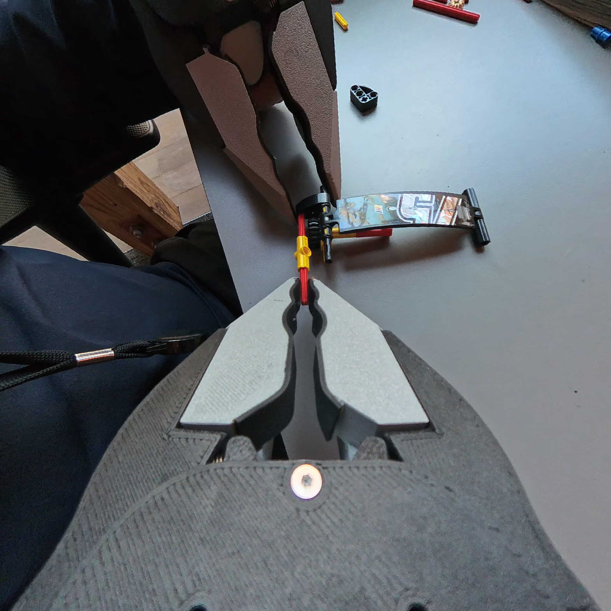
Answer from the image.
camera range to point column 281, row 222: 19cm
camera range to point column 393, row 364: 8cm
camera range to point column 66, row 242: 35cm
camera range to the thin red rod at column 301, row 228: 16cm
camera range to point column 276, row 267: 18cm
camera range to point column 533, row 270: 15cm
